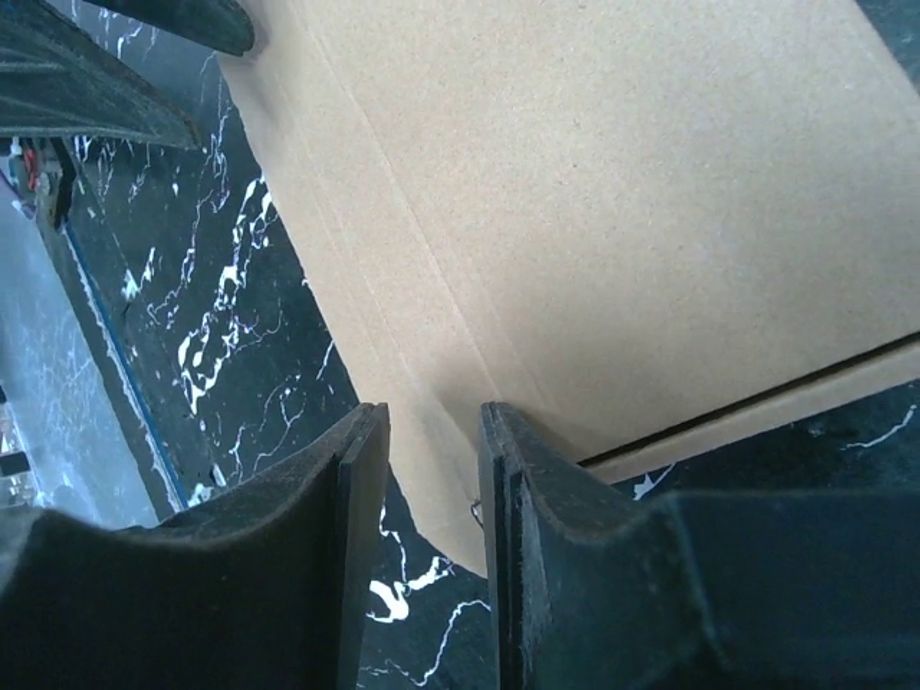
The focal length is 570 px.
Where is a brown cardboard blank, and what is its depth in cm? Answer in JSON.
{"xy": [614, 219], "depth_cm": 12.2}
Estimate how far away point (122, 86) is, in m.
0.15
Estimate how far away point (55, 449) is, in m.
0.62
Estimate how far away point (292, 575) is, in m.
0.07
